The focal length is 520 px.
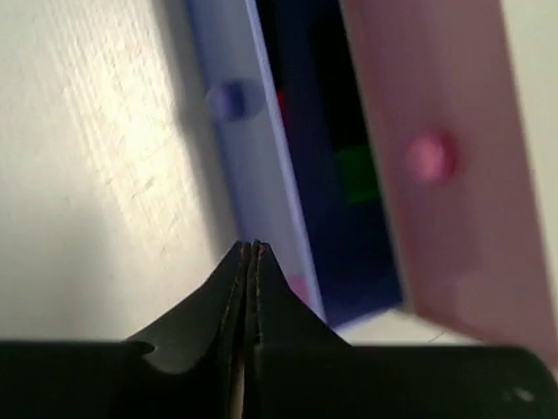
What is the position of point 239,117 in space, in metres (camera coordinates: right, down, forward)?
(-0.018, -0.043, 0.240)

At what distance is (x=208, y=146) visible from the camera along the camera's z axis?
27.7cm

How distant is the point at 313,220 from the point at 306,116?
6.1 centimetres

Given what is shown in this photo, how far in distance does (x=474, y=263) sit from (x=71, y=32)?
0.692ft

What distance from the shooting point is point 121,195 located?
260 millimetres

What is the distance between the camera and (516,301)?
6.99 inches

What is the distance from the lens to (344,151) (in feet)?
0.963

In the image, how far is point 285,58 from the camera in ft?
0.957

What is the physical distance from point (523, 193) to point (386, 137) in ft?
0.213

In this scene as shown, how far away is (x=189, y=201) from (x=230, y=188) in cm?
2.4

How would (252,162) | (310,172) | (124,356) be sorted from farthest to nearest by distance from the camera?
(310,172)
(252,162)
(124,356)

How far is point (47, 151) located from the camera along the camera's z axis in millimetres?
244

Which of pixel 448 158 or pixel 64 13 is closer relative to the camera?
pixel 448 158

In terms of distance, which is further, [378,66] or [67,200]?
[67,200]

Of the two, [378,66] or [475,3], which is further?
[378,66]

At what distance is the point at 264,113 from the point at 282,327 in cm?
14.2

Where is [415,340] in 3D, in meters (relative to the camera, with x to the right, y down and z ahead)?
(0.090, 0.087, 0.342)

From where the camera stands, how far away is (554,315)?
0.542ft

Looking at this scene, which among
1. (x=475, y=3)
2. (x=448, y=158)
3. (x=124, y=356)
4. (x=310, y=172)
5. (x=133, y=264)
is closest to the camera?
(x=124, y=356)

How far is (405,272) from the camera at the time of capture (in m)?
0.232

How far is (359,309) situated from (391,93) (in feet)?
0.333

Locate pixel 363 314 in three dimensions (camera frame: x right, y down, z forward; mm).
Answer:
(38, 48, 237)

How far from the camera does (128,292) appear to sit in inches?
10.36
